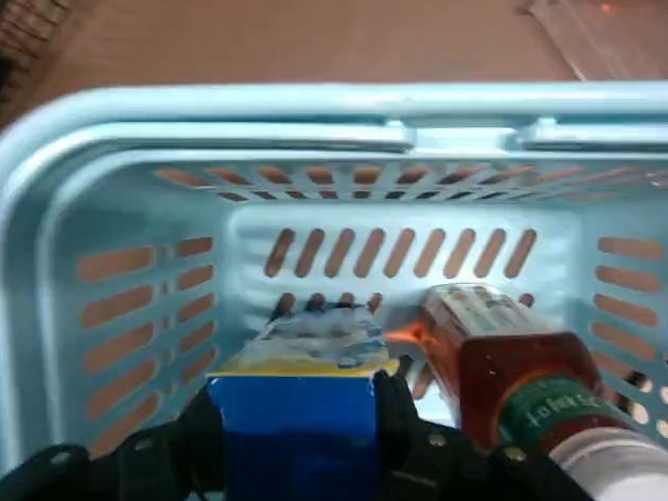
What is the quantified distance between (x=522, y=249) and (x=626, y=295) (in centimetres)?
7.0

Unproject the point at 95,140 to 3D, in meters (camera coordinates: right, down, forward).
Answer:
(-0.072, -0.033, 0.124)

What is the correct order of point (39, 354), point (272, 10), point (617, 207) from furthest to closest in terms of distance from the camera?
point (272, 10)
point (617, 207)
point (39, 354)

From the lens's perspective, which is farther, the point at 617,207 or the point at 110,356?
the point at 617,207

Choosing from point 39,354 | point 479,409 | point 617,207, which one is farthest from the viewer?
point 617,207

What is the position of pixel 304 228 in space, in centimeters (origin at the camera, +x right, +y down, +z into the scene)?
(-2.2, -1.6, 29.9)

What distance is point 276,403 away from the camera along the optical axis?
0.386 feet

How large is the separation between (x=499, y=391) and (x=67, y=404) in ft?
0.539

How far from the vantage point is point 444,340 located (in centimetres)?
21.7

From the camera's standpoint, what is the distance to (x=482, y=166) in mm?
149

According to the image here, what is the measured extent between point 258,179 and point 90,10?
22.2 centimetres

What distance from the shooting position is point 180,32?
29.1cm

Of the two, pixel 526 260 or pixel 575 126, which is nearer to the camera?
pixel 575 126

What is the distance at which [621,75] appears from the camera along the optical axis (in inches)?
11.11

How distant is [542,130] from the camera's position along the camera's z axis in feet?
0.400

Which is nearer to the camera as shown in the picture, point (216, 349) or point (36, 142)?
point (36, 142)

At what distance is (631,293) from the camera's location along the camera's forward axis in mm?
245

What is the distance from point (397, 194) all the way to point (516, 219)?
0.334 ft

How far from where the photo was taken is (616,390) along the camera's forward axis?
0.844 ft

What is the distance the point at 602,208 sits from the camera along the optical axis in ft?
0.856

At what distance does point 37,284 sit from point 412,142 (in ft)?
0.438

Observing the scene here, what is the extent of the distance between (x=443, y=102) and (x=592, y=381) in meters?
0.123

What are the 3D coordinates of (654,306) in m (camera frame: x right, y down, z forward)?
(0.178, 0.031, 0.227)
